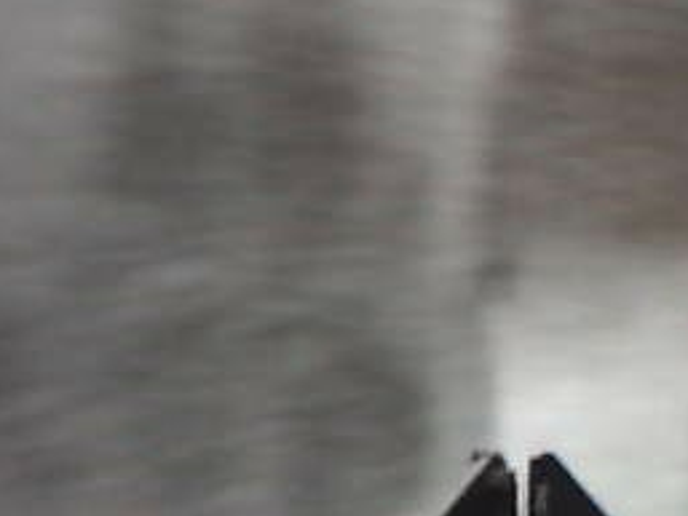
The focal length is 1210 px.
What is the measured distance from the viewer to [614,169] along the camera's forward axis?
13.9 centimetres

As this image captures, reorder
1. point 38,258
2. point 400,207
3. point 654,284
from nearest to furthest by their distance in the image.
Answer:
1. point 38,258
2. point 400,207
3. point 654,284

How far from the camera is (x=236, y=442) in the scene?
0.12 metres

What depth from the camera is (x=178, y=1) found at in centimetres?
9.9

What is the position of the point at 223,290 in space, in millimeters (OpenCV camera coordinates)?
(-10, 3, 108)

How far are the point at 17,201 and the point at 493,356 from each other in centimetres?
5.8

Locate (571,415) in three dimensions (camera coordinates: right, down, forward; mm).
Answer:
(27, 19, 144)

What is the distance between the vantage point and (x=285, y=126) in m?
0.11

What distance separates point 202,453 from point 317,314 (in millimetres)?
16

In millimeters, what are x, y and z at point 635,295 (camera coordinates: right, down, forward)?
(36, 5, 147)

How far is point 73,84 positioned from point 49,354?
22 mm

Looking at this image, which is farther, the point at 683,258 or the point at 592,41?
the point at 683,258

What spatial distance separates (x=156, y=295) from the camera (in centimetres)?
10.5

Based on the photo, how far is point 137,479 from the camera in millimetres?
109

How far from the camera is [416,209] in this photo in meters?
0.12

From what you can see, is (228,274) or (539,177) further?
(539,177)

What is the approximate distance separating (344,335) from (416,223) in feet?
0.04

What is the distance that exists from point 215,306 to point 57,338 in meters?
0.01

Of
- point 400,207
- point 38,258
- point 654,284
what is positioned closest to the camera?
point 38,258

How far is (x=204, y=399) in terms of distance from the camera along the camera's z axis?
0.364ft

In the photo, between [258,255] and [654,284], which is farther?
[654,284]

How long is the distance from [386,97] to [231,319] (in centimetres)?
2.5

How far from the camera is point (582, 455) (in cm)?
14.7
